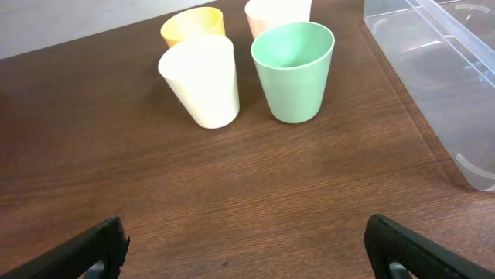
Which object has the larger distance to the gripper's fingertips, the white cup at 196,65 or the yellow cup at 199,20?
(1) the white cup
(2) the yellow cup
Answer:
(2) the yellow cup
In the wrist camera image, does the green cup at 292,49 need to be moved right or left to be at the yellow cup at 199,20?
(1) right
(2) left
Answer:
(2) left
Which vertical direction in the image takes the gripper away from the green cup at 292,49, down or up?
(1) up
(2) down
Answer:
(2) down
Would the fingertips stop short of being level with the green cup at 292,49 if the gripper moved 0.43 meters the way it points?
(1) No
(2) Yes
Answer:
(1) No
